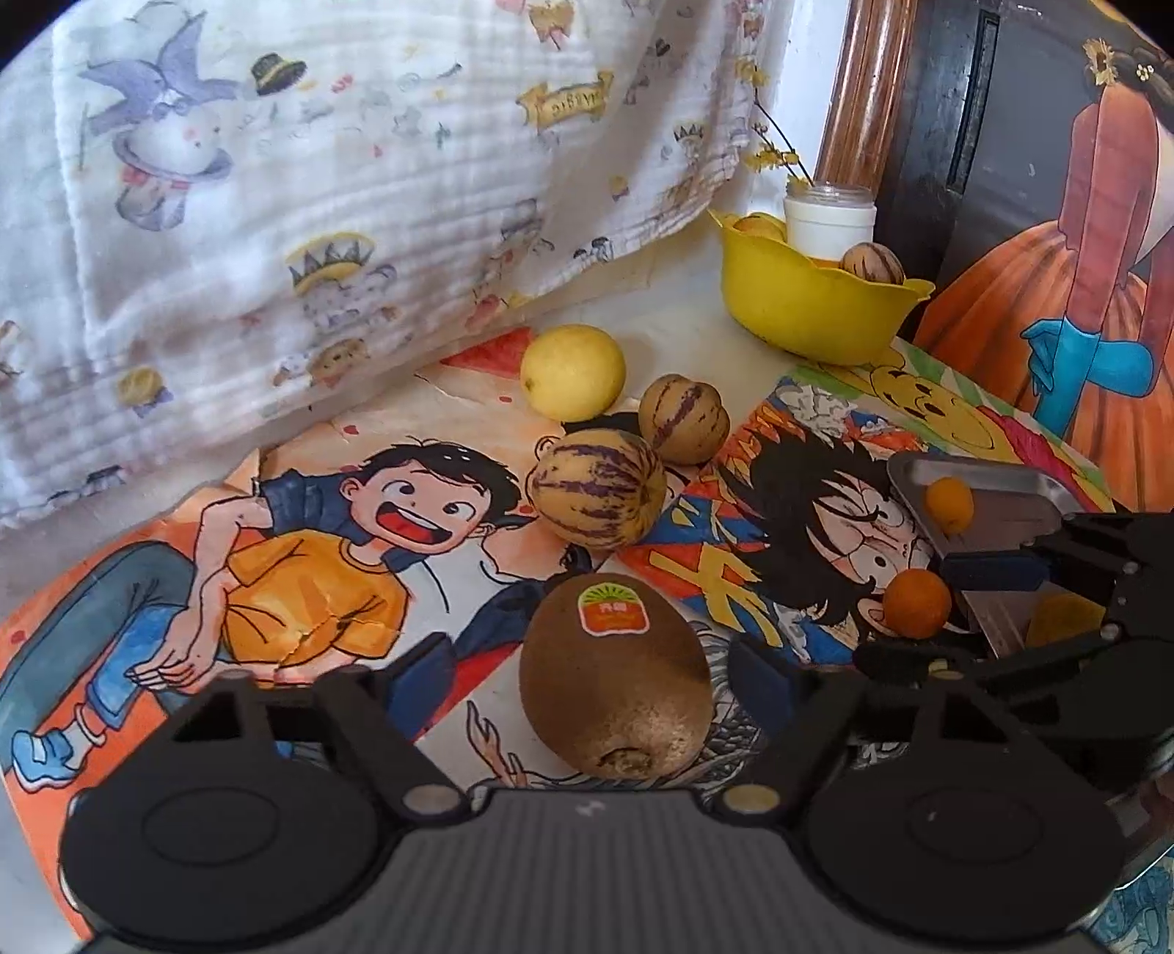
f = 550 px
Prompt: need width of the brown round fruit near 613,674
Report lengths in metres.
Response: 0.051 m.

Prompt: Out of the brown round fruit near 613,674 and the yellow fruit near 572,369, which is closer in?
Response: The brown round fruit.

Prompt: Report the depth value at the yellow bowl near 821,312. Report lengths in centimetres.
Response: 39.5 cm.

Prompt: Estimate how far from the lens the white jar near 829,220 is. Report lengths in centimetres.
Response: 37.1 cm.

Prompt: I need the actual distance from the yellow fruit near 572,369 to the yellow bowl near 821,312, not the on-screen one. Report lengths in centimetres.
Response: 24.4 cm.

